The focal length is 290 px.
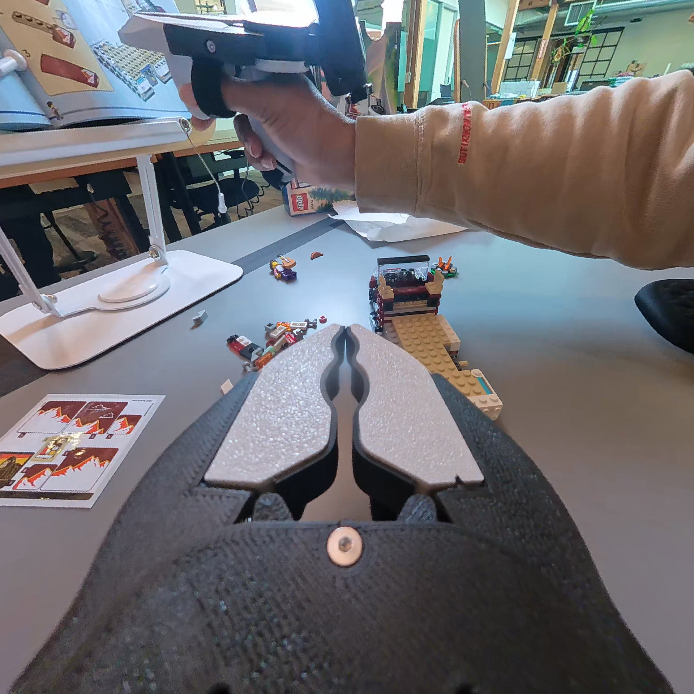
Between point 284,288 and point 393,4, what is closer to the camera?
point 284,288

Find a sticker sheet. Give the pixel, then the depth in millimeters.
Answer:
[71, 446], 199 millimeters

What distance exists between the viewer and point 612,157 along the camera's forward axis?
0.20 metres

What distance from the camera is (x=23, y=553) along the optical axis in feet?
0.50

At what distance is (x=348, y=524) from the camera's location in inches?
2.08

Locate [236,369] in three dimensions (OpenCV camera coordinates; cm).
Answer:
(-9.6, 1.9, 25.2)

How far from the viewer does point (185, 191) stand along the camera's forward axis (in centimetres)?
131.5

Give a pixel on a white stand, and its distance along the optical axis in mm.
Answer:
(124, 297), 327 mm

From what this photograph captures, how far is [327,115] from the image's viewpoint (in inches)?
9.31

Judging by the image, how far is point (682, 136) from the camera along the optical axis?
0.601 feet

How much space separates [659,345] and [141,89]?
1.691 feet

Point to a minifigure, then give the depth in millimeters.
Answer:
(283,268), 381 millimeters

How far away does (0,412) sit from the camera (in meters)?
0.22

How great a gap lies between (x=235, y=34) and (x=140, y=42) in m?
0.08

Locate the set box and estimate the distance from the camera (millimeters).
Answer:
(307, 197), 560 millimeters

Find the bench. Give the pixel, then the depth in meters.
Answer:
[563, 394], 0.220 meters

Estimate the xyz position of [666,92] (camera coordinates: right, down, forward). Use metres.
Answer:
(0.202, -0.161, 0.184)

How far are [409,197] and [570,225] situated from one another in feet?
0.42

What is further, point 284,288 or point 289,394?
point 284,288

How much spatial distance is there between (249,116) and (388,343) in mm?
264

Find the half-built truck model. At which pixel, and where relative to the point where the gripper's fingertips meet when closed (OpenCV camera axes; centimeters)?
(406, 297), offset (5.0, -3.2, 9.6)

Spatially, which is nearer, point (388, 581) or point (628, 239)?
point (388, 581)

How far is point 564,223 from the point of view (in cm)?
22.6
